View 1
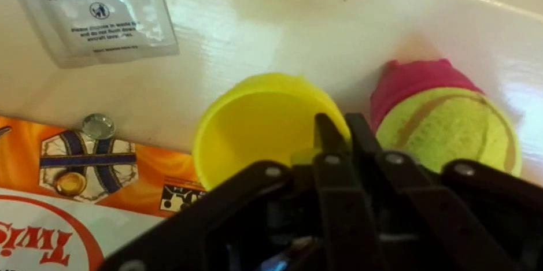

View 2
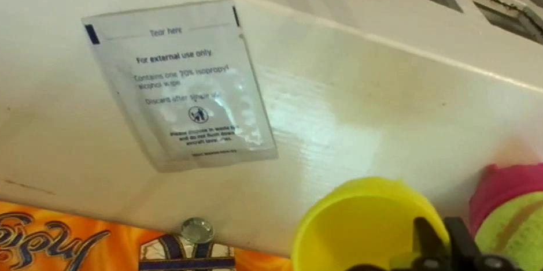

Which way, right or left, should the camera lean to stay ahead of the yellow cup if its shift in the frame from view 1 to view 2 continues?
right

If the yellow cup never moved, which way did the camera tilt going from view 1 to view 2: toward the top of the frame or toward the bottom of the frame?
toward the top of the frame

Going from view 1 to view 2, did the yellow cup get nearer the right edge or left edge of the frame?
right edge

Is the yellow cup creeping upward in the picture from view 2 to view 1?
yes

